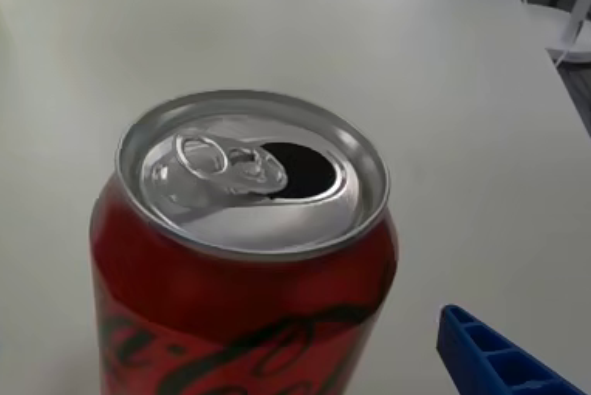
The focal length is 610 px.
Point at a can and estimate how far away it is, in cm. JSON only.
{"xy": [237, 281], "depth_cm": 10.7}
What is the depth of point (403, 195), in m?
0.318
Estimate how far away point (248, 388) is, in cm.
11.5
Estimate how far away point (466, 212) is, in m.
0.310
